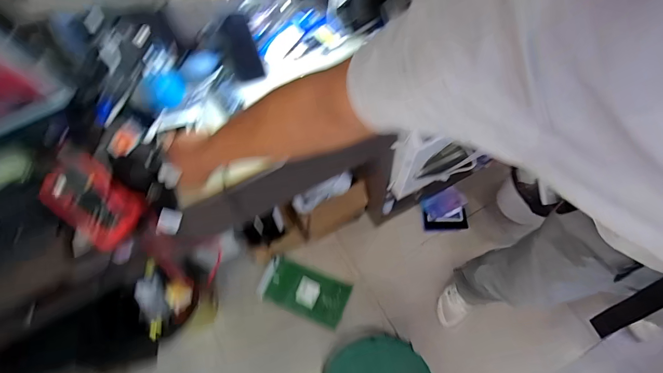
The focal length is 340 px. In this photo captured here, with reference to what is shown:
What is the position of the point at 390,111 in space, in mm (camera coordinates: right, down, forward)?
(51, -65, 293)

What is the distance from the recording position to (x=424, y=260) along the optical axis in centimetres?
133.9

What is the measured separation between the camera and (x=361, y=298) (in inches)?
51.10

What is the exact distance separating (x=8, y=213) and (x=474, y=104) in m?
0.82

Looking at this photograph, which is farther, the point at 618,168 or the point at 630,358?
the point at 630,358

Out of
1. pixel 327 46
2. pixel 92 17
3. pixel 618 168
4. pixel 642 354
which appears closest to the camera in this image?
pixel 618 168

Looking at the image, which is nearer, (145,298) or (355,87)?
(355,87)

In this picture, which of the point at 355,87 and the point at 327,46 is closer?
the point at 355,87

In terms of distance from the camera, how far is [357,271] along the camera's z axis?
1.34 m

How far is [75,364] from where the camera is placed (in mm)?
1010

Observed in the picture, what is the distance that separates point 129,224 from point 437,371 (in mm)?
1077

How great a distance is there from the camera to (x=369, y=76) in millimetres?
284

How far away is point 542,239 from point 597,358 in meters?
0.82

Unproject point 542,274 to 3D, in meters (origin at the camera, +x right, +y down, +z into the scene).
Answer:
(0.398, 0.166, 0.633)

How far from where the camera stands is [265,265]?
136.3 centimetres

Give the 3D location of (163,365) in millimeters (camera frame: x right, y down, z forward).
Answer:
(-594, 637, 1193)

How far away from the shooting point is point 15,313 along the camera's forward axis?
647 millimetres

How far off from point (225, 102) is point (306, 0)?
319 mm

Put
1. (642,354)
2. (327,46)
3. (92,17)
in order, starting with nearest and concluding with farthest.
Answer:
1. (92,17)
2. (327,46)
3. (642,354)

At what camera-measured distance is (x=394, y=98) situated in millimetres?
283

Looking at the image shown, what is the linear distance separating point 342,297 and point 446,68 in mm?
1174

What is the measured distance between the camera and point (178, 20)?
70.5 cm

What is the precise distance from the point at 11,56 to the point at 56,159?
0.19 metres
